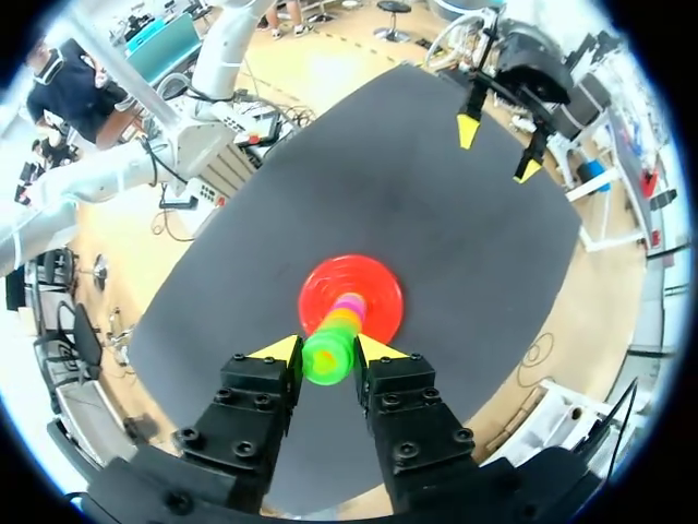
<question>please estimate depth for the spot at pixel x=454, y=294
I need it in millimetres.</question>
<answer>Looks like 366 mm.</answer>
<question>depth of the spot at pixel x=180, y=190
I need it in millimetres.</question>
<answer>It's 492 mm away.</answer>
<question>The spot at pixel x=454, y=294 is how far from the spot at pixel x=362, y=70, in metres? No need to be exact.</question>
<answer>1.72 m</answer>
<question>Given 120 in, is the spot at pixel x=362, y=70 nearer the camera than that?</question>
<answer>Yes</answer>
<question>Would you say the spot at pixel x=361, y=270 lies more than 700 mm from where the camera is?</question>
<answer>No</answer>
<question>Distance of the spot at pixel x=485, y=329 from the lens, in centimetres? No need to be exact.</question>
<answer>That's 35 cm.</answer>
